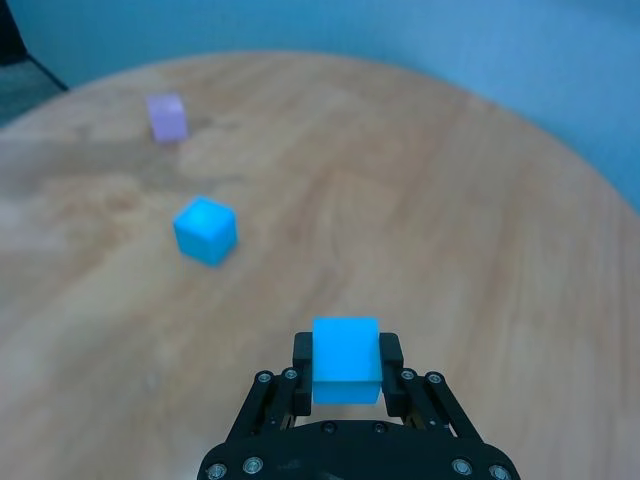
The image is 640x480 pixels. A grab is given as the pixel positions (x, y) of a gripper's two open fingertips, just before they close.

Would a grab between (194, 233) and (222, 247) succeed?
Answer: No

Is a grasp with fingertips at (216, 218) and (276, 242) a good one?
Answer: No

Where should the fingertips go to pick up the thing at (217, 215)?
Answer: [[170, 234], [246, 249]]

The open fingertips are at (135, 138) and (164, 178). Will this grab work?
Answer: No

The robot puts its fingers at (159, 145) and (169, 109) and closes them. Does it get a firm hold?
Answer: Yes

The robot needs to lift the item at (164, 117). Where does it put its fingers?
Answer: [[140, 129], [196, 122]]

